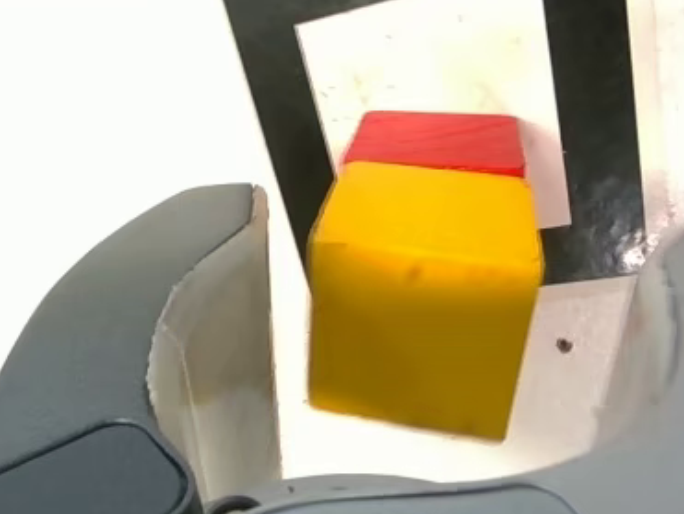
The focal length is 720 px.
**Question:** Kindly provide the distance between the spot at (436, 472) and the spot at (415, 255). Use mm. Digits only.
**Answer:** 146

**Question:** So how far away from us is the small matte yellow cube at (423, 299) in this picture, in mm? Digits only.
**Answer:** 133

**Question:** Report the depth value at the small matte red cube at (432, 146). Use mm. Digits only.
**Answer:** 174

